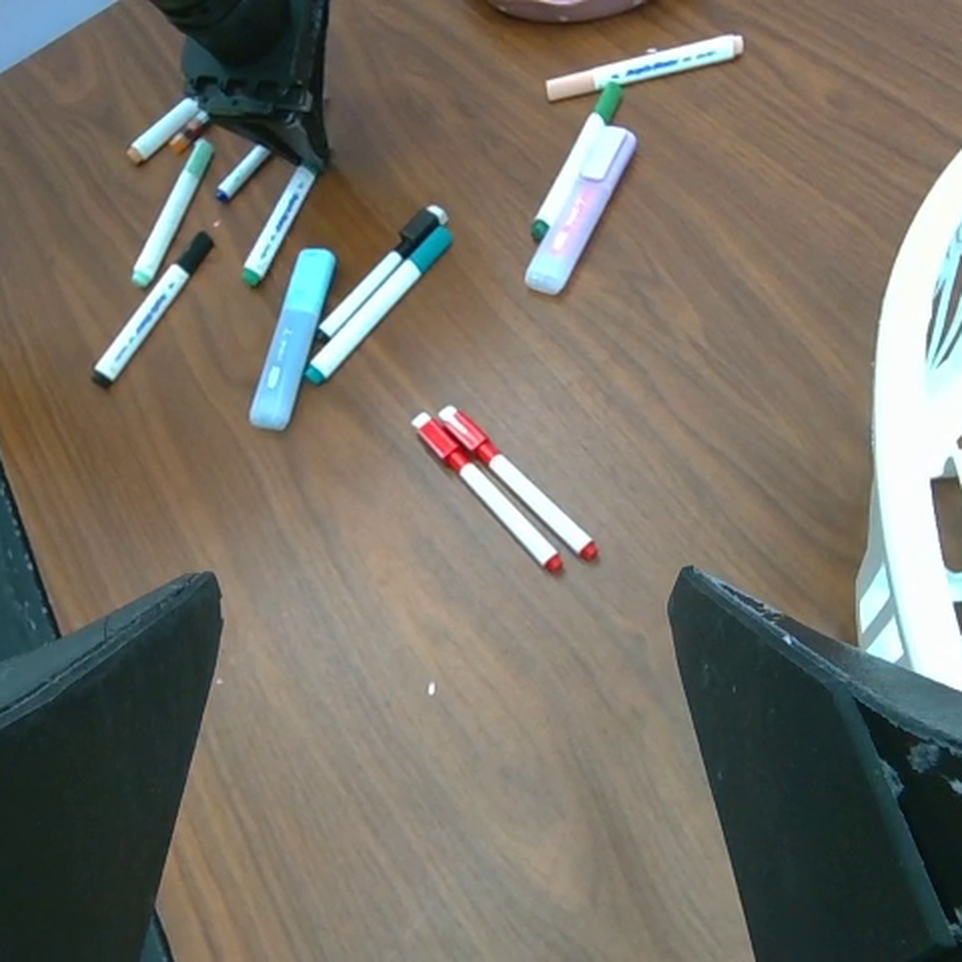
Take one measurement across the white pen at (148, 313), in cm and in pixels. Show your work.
Actual size ≈ 12.0 cm
Edges: (98, 381), (207, 235)
Size in the image = sqrt((207 - 98)^2 + (381 - 235)^2) = 182 px
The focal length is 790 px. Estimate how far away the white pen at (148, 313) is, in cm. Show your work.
Distance from the camera = focal length * actual size / size in the image = 790 * 12.0 / 182 = 52.1 cm
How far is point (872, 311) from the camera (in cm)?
40.0
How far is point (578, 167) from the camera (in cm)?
46.8
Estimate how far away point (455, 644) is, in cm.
37.9
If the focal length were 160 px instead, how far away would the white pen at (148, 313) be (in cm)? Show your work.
Distance from the camera = focal length * actual size / size in the image = 160 * 12.0 / 182 = 10.5 cm
